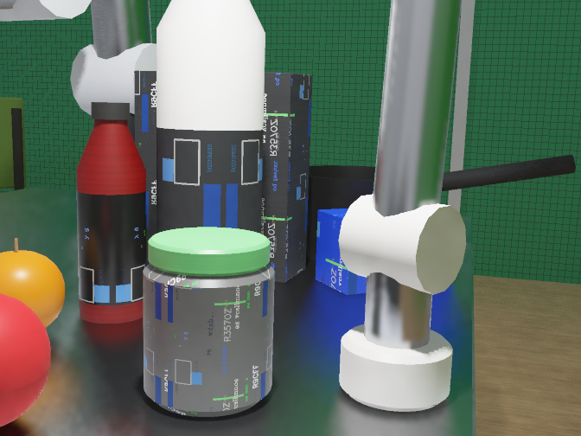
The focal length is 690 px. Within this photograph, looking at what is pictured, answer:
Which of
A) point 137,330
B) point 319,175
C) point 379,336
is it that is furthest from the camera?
point 319,175

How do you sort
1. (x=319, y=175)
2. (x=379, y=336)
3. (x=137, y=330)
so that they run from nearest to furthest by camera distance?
1. (x=379, y=336)
2. (x=137, y=330)
3. (x=319, y=175)

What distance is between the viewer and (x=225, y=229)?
17.22 inches

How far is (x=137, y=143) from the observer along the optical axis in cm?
72.4

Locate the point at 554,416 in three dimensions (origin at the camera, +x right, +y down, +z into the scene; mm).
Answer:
(749, 563, 1977)

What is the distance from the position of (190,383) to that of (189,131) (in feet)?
0.711

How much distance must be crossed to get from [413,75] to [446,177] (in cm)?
44.6

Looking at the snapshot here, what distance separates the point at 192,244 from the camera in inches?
15.39

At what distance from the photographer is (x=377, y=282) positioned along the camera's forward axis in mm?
416

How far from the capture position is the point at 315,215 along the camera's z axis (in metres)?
0.785

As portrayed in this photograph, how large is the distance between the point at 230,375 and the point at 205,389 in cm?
1.6

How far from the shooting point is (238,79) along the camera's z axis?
53.2cm

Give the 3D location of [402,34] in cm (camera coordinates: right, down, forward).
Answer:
(6.4, -10.5, 39.6)

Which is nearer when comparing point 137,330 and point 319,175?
point 137,330

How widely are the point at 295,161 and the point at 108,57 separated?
0.358 meters

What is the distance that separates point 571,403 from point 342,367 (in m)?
1.880

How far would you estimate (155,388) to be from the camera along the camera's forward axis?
39.8 centimetres

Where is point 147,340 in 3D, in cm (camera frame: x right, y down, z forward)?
(-8.3, 7.1, 40.0)

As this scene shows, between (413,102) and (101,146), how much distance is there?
25.7 centimetres

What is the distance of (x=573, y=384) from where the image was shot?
87.01 inches

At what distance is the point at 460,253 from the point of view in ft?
1.378
